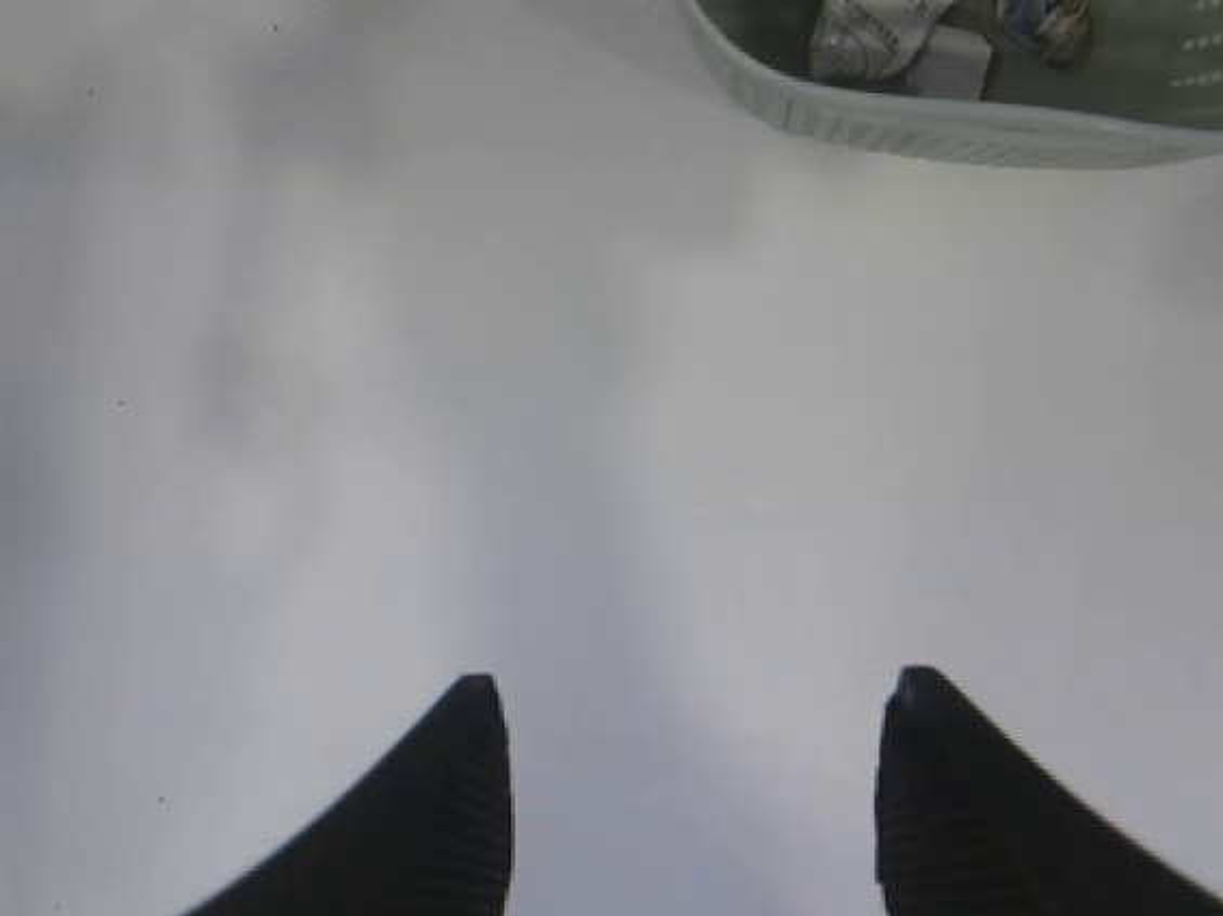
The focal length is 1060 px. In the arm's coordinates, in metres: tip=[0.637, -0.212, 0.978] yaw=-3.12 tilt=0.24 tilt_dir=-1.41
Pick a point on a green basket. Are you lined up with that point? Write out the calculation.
Green basket: pixel (1180, 76)
Going straight down, the gripper lands at: (696, 448)
Gap right in the picture: about 0.129 m
Gap up in the picture: about 0.100 m
Picture right, in the arm's axes = (cos(yaw), sin(yaw)) = (cos(-3.12), sin(-3.12)) = (-1.000, -0.022)
Picture up, in the arm's axes = (-sin(yaw), cos(yaw)) = (0.022, -1.000)
Move = gap right * picture right + gap up * picture up = 0.129 * (-1.000, -0.022) + 0.100 * (0.022, -1.000) = (-0.127, -0.103) m
New position = tip + move = (0.637, -0.212) + (-0.127, -0.103) = (0.510, -0.315) m
Distance to move = sqrt((-0.127)^2 + (-0.103)^2) = 0.164 m
Lined up (within 0.02 m)? 0.164 >= 0.02, so no
